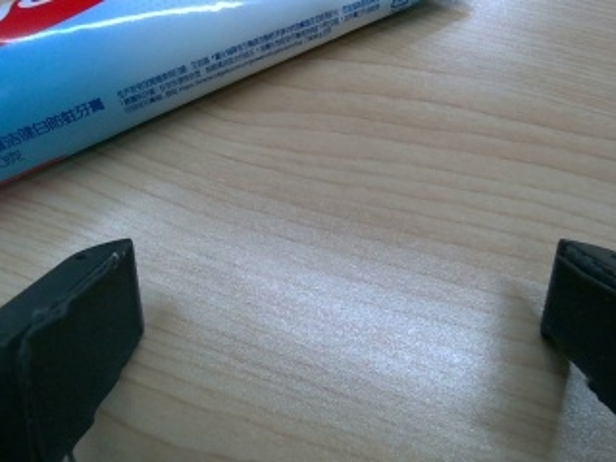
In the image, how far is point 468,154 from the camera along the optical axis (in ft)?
0.396

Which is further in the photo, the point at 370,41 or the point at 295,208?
the point at 370,41

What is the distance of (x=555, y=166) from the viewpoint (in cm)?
11.9

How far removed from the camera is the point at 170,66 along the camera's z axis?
0.108 m

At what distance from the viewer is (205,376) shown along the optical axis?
0.093m

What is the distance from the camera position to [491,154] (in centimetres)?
12.1

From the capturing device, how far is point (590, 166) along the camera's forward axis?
11.9 cm

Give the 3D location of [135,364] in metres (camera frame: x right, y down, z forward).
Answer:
(-0.039, 0.030, 0.094)

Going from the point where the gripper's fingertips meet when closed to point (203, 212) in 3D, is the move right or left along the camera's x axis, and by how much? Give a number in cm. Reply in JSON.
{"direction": "left", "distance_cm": 3.6}

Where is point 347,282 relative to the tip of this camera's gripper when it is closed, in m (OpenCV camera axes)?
(0.002, 0.004, -0.009)

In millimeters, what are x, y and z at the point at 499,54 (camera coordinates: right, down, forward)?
(64, -59, 139)

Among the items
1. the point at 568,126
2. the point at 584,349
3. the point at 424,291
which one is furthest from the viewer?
the point at 568,126

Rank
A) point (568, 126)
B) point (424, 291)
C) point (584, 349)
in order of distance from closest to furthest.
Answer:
point (584, 349), point (424, 291), point (568, 126)

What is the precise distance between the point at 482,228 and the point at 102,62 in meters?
0.104

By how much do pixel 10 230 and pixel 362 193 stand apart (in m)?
0.094

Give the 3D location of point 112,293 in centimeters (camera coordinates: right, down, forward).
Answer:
(-3.4, 1.1, 7.1)

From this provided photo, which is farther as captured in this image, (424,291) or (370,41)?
(370,41)

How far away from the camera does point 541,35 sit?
143 mm

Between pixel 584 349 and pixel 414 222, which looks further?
pixel 414 222

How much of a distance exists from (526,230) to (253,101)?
0.284ft

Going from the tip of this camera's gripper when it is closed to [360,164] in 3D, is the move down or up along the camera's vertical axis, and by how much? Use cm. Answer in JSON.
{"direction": "up", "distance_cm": 2.7}

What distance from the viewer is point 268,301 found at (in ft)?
0.331

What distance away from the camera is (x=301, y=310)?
0.329 ft

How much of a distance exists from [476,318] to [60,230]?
108 millimetres

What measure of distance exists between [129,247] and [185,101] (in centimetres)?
5.8

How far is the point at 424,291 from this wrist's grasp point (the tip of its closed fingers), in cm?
2.4

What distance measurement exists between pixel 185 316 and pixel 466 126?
0.096 metres
